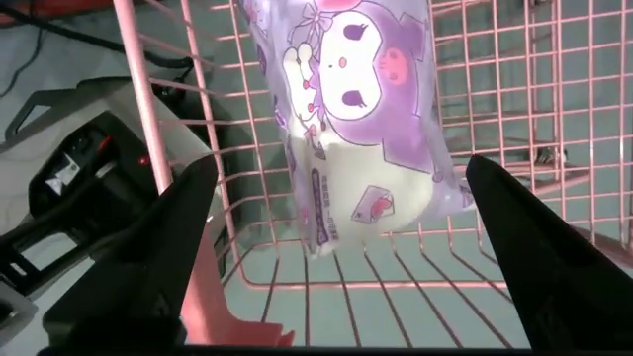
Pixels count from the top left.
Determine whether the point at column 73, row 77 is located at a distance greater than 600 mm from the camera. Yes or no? yes
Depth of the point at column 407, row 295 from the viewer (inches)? It's roughly 34.0 in from the lens.
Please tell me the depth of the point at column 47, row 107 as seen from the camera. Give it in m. It's roughly 0.742 m from the lens.
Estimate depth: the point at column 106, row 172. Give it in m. The depth is 0.736 m.
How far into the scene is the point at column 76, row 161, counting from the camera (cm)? I'd estimate 74.9 cm.
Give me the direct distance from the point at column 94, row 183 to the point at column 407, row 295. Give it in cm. Roughly 82.0 cm in a straight line.
